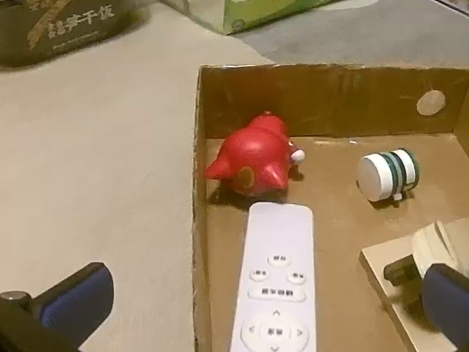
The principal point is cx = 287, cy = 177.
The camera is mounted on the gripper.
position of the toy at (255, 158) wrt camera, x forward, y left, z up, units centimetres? 28.5, 0.9, -0.3
